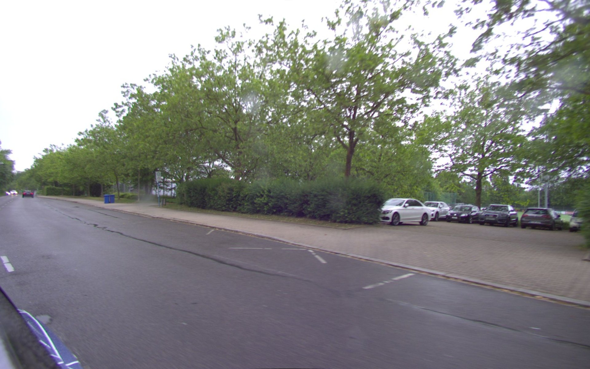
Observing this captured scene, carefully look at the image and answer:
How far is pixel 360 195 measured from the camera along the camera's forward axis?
43.8 ft

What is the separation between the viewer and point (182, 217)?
2021 cm

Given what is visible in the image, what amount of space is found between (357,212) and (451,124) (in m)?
19.5

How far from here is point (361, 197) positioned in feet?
44.0

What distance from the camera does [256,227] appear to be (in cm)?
1439

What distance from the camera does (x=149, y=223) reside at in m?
16.7

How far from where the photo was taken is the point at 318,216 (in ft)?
49.9

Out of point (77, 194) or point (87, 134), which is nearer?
point (87, 134)

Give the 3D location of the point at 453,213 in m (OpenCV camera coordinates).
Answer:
(12.57, 2.28, 23.69)

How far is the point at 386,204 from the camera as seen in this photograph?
14343 mm

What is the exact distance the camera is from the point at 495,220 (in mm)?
21248

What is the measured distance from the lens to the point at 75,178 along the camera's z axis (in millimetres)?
56952

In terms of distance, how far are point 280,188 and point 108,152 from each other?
28807mm

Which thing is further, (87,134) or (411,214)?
(87,134)

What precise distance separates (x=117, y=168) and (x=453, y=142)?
41.2 metres

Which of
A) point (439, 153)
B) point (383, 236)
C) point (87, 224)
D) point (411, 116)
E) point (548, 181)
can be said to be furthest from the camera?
point (439, 153)

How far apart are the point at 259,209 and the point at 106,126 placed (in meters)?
37.6

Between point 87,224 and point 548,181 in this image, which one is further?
point 548,181

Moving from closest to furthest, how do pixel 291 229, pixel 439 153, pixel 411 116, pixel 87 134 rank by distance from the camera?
pixel 291 229, pixel 411 116, pixel 439 153, pixel 87 134

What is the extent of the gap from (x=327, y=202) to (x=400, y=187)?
60.3 feet

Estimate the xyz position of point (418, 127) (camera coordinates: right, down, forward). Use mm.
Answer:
(6983, -2962, 16775)

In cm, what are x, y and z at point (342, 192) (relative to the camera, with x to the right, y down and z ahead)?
(233, 38, 1377)

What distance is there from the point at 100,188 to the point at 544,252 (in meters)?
59.8
